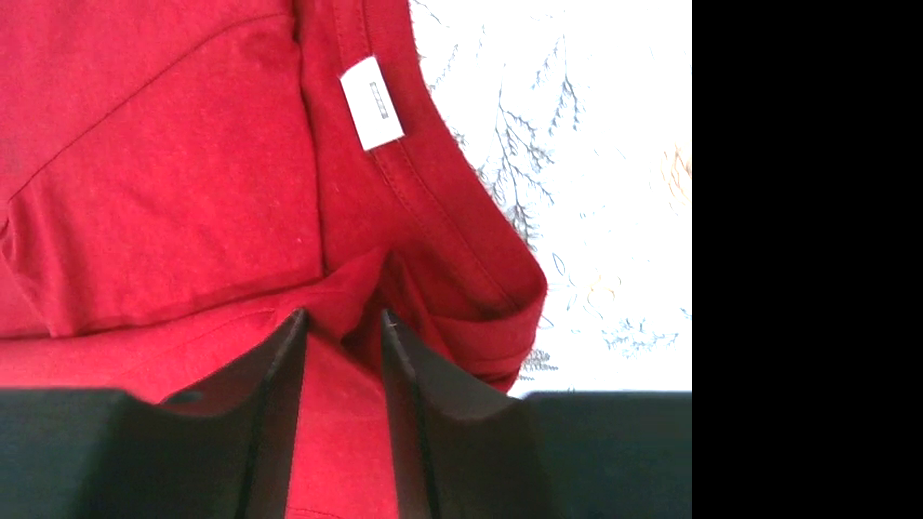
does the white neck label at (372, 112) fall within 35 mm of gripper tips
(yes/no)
No

